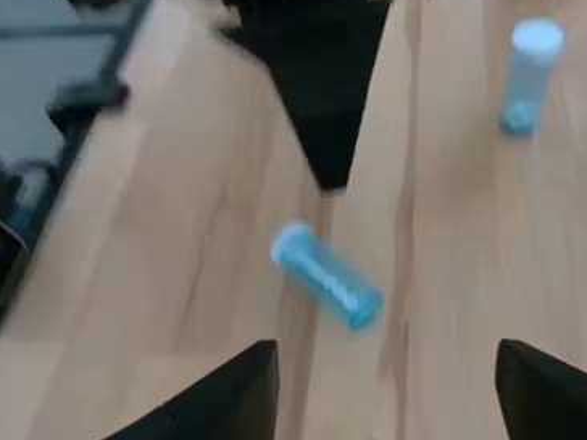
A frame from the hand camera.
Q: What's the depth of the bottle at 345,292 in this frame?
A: 26.0 cm.
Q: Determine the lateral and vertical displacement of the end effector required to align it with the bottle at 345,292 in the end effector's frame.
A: Left: 0.6 cm, down: 4.6 cm.
